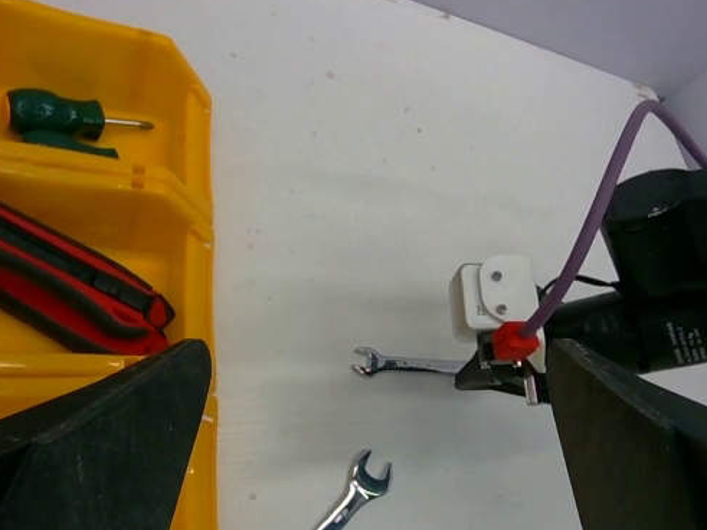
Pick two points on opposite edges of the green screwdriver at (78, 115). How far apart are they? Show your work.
Physical size: about 9.0 cm
Opposite edges: (2, 109), (140, 120)
Apparent size = sqrt((140 - 2)^2 + (120 - 109)^2) = 138 px
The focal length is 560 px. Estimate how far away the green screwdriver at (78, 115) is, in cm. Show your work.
Depth = focal length * physical size / apparent size = 560 * 9.0 / 138 = 36.5 cm
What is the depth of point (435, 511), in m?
0.43
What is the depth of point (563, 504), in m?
0.50
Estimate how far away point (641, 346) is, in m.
0.33
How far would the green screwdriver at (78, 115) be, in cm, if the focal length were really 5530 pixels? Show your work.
Depth = focal length * physical size / apparent size = 5530 * 9.0 / 138 = 360.7 cm
